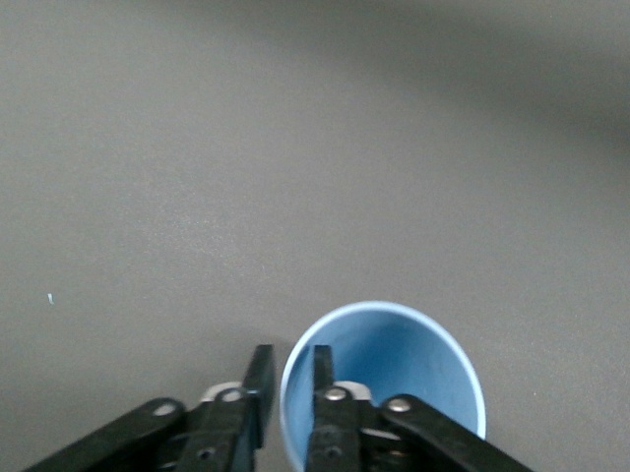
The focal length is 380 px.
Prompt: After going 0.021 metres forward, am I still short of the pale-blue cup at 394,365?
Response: yep

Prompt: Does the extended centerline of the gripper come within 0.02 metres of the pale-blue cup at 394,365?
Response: nope

